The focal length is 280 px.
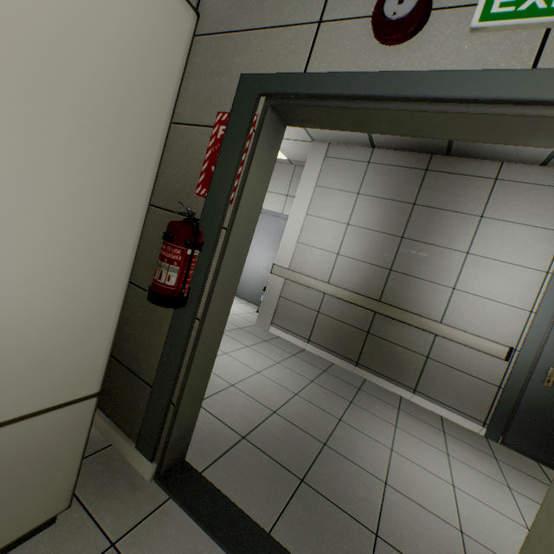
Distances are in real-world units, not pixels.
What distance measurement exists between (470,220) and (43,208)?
428cm

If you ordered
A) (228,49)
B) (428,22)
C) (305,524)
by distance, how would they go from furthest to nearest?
(305,524) > (228,49) > (428,22)

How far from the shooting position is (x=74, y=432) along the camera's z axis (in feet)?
3.56

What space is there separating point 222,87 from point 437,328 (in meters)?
3.67

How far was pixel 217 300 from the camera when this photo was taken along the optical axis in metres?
1.47

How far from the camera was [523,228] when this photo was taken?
3.35m

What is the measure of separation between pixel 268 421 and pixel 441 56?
2.53 m

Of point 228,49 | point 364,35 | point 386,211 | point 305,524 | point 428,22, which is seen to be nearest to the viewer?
point 428,22

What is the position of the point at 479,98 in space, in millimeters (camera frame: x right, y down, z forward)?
(669, -592, 917)

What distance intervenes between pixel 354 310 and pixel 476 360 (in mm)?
1614

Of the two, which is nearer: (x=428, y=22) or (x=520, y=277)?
(x=428, y=22)

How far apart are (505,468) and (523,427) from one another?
0.73 metres

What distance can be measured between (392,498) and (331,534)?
660 millimetres

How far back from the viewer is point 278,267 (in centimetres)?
478

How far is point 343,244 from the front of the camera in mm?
4340

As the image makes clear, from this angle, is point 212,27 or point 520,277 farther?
point 520,277

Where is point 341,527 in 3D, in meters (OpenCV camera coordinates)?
(0.37, 1.46, 1.61)

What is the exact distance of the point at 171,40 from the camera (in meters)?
0.93

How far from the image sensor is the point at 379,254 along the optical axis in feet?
13.4

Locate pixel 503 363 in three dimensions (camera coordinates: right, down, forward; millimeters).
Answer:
(2755, 1048, 3371)

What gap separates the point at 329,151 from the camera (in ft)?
14.8

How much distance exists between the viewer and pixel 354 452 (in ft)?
7.61

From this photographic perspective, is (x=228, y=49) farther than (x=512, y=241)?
No
